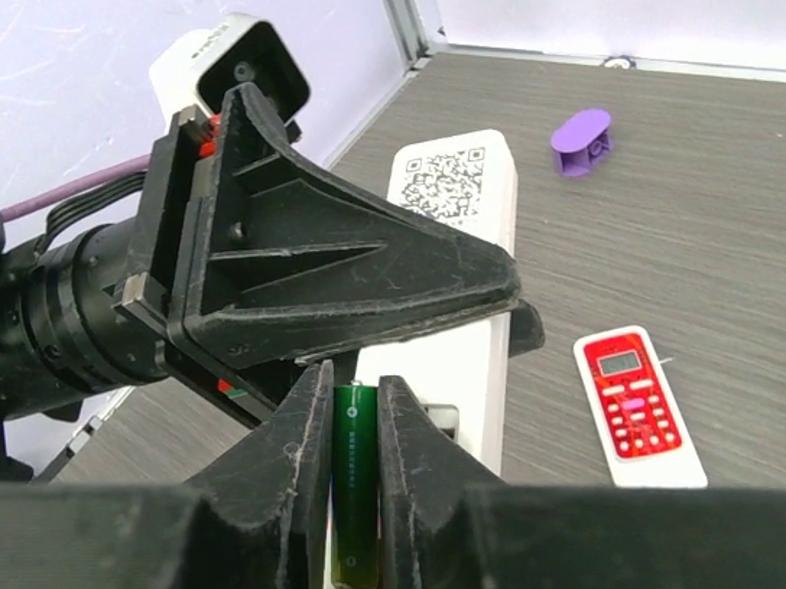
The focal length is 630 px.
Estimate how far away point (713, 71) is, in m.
0.625
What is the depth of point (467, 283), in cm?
15.1
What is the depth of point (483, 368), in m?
0.148
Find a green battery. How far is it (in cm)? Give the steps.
Location: (353, 445)
Edges: (354, 384), (354, 588)
Span in the image = 588 − 384 = 204 px
True span ≈ 3.9 cm
Distance from the camera = focal length × true span ÷ span in the image = 630 × 3.9 ÷ 204 = 12.0 cm
